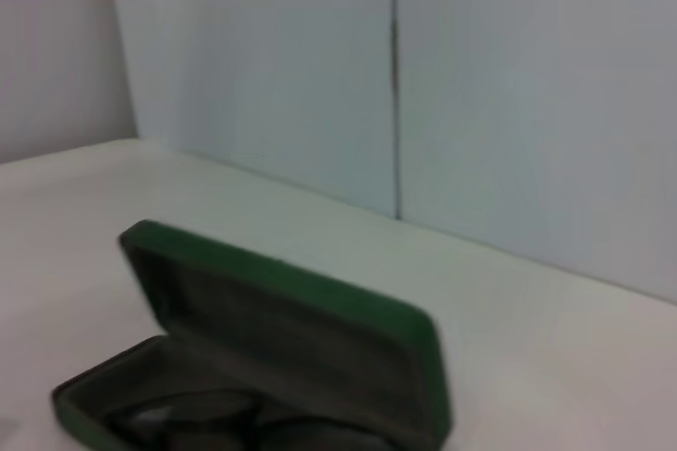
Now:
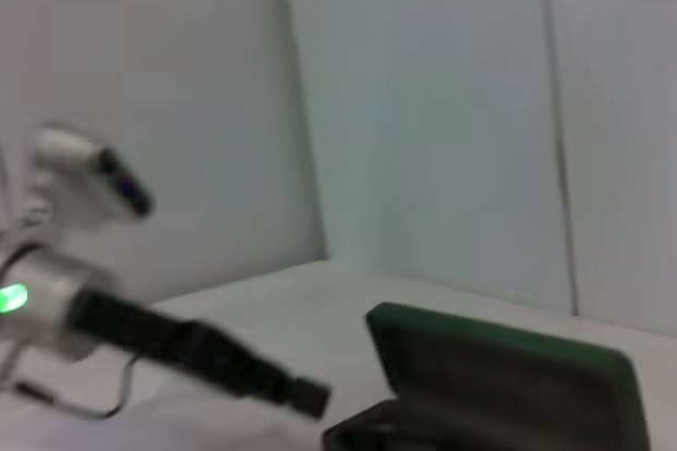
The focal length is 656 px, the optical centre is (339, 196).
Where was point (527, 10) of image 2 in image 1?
out of view
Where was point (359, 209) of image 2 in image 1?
[170, 80]
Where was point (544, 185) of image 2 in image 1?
[376, 70]
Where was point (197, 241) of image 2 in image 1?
out of view
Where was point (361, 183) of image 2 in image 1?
[172, 49]
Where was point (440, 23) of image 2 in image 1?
out of view
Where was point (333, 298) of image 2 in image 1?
[128, 189]
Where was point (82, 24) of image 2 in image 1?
out of view
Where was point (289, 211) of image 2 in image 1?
[88, 77]
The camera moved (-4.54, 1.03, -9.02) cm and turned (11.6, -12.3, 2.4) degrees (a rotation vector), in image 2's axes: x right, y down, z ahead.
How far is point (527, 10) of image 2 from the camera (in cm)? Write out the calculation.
In image 1: out of view, so can't triangulate
Depth by eye ≈ 51.3 cm
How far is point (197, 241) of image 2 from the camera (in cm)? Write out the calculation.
In image 1: out of view, so can't triangulate
Depth by eye ≈ 77.0 cm
